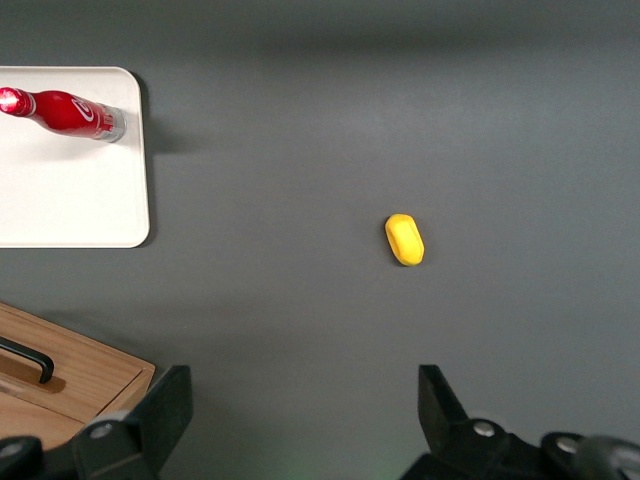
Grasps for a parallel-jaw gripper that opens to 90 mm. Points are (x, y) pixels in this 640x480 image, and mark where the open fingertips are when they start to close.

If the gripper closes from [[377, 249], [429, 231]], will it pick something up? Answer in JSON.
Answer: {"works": true}

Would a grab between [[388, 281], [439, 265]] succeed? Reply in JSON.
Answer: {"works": false, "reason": "misses"}

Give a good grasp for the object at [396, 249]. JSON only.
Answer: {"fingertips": [[383, 246], [422, 231]]}

